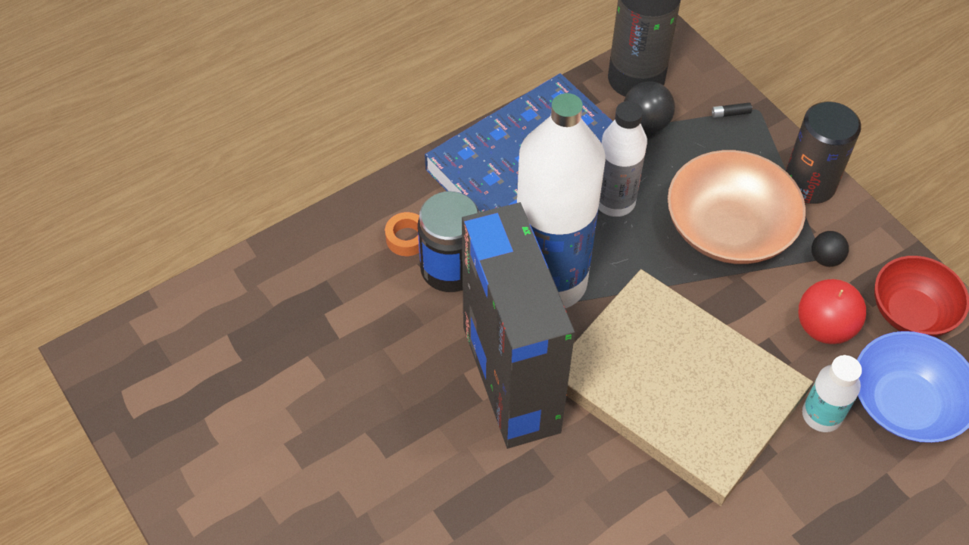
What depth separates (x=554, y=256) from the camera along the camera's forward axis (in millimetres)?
1326

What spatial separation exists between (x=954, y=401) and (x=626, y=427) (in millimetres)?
367

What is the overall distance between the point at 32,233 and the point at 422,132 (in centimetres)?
85.0

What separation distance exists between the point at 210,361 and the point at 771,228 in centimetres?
68.2

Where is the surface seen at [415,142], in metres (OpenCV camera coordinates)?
(-0.150, -0.285, 2.683)

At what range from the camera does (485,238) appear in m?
1.209

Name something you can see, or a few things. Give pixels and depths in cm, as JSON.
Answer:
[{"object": "ball", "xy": [830, 248], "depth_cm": 142.4}, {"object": "battery", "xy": [731, 110], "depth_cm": 157.3}]

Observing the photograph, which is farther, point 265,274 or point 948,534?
point 265,274

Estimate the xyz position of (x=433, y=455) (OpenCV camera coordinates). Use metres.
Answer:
(-0.055, 0.198, 1.320)

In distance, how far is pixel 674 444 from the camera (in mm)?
1300

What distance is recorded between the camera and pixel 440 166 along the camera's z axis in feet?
4.906

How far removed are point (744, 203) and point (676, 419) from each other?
0.326 m

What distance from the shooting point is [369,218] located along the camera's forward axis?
1491 millimetres

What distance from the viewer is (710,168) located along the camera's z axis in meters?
1.505

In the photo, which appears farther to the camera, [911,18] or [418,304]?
[911,18]

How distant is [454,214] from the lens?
135.7 cm

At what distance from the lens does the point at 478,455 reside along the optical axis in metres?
1.320
